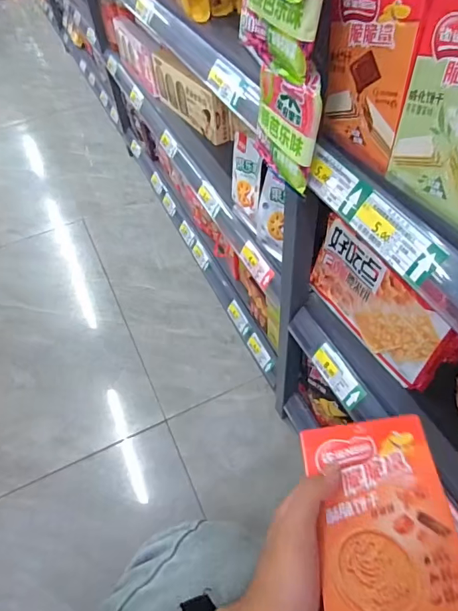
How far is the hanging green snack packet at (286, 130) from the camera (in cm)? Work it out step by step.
Edge pixels: (312, 72), (304, 192)
Physical size ≈ 11.7 cm
Size in pixels = √((312 - 304)² + (192 - 72)²) = 120 px
Focal length ≈ 430 px
Depth = focal length × physical size / size in pixels = 430 × 11.7 / 120 = 41.9 cm
